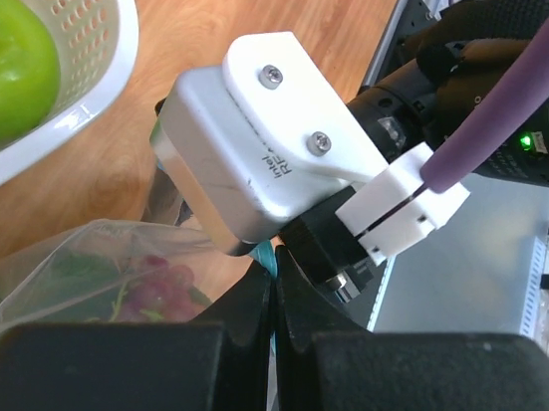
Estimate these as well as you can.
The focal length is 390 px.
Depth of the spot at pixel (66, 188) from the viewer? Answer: From where the picture was taken, the spot at pixel (66, 188) is about 267 millimeters away.
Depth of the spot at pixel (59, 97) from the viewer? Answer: From where the picture was taken, the spot at pixel (59, 97) is about 243 millimeters away.
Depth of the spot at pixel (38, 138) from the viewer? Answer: From where the picture was taken, the spot at pixel (38, 138) is about 183 millimeters away.
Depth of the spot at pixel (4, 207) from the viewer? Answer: From where the picture was taken, the spot at pixel (4, 207) is about 245 millimeters away.
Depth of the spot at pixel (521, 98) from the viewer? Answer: From where the picture was taken, the spot at pixel (521, 98) is about 81 millimeters away.
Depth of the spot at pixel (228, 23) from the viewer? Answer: From where the picture was taken, the spot at pixel (228, 23) is about 353 millimeters away.
